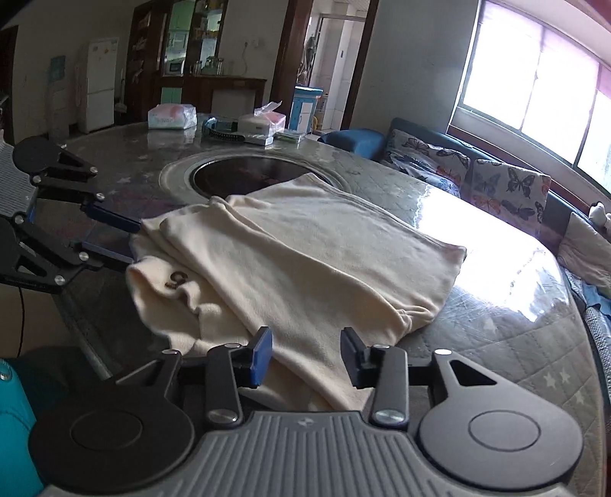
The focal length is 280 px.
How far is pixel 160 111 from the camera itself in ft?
2.019

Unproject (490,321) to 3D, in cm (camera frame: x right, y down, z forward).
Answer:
(20.3, 6.1, 26.0)

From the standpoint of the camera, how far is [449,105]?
1671mm

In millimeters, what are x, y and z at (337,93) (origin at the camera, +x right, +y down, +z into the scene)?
(517, -2828, 4041)

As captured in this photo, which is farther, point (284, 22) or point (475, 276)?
point (284, 22)

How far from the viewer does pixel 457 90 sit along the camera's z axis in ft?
5.202

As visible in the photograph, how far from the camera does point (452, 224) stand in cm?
44.8

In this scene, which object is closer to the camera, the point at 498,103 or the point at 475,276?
the point at 475,276

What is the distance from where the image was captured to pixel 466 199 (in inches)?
65.93

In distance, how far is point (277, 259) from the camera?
255 mm

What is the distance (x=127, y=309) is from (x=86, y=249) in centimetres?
5.8

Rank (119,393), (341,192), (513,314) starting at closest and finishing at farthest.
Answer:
(119,393)
(513,314)
(341,192)

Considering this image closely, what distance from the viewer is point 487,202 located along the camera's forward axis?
62.72 inches

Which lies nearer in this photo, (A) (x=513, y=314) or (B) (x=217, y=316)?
(B) (x=217, y=316)

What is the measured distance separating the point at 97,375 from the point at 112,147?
567 mm

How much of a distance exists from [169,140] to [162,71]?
4.209m

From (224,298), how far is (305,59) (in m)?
4.120

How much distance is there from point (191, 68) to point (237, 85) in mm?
698

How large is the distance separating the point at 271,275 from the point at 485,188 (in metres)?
1.911

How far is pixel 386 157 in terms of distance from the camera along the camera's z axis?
1.717m

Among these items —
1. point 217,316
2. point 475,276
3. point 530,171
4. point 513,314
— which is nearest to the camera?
point 217,316

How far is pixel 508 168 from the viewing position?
4.833 ft

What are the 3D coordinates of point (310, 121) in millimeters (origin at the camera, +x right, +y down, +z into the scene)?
(54, -1973, 3531)
